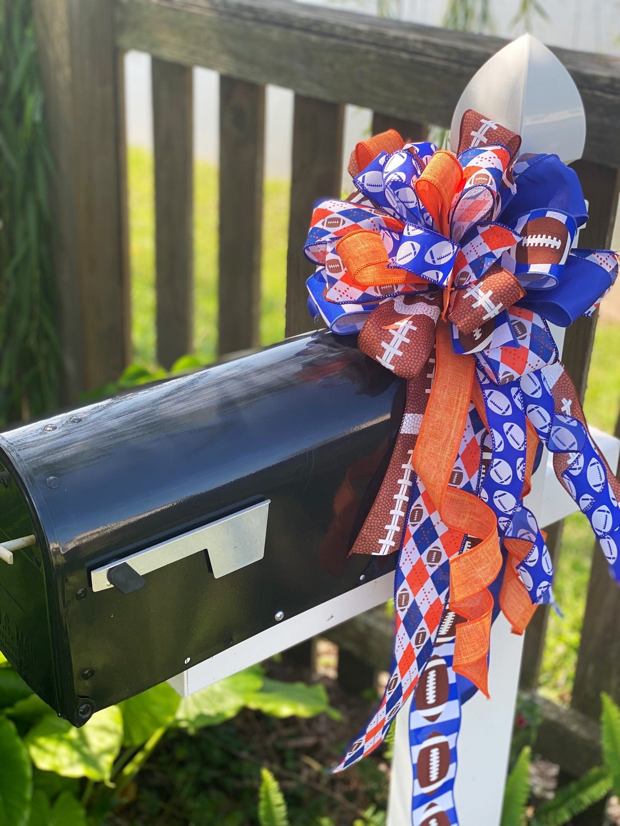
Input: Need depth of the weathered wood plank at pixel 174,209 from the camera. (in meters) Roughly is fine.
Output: About 2.68 m.
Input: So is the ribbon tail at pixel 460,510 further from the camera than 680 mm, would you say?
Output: Yes.
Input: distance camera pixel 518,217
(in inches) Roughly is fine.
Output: About 48 in.
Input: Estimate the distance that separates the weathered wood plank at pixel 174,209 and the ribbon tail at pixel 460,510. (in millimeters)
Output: About 1587 mm.
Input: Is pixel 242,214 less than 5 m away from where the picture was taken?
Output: Yes.
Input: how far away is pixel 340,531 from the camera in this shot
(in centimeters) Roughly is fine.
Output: About 123 cm.
